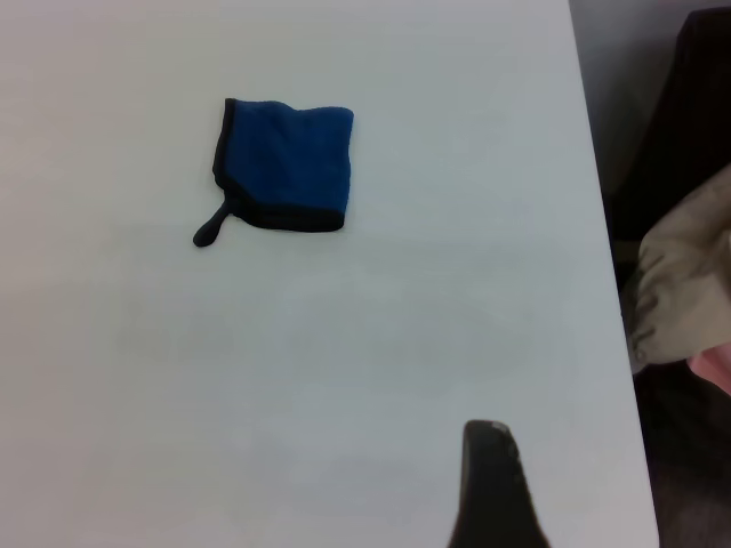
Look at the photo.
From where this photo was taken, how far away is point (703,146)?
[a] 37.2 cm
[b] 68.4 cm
[b]
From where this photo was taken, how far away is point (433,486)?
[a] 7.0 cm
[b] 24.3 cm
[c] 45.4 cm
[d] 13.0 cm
[c]
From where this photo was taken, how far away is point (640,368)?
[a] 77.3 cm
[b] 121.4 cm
[a]
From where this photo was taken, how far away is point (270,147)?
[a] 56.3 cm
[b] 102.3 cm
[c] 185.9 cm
[a]
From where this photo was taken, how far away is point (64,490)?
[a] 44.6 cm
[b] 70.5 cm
[a]
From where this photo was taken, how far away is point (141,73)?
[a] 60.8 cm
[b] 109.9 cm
[a]
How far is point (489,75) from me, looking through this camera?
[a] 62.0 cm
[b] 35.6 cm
[a]
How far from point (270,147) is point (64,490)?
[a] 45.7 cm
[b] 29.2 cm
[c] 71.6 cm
[b]
